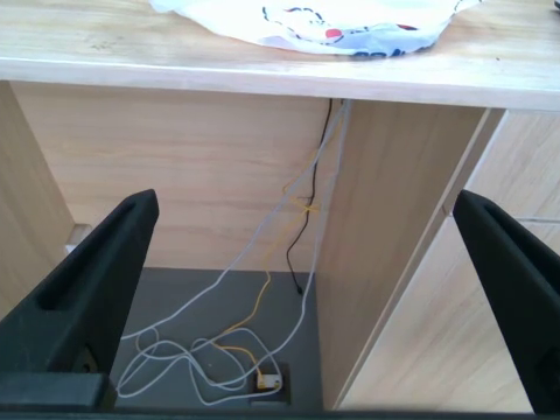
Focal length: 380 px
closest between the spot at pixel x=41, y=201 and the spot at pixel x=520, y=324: The spot at pixel x=520, y=324
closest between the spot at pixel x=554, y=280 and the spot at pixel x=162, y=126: The spot at pixel x=554, y=280
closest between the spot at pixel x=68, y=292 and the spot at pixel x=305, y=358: The spot at pixel x=68, y=292
